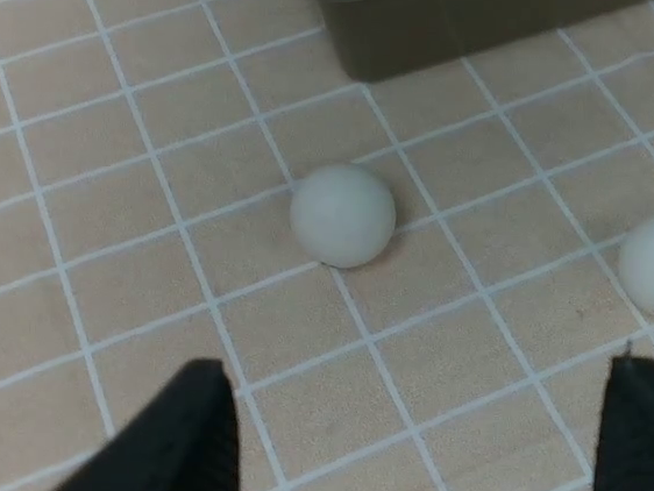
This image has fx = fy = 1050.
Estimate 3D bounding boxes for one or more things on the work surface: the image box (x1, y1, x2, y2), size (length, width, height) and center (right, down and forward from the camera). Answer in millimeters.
- white ball: [290, 164, 396, 269]; [37, 29, 37]; [7, -7, 397] mm

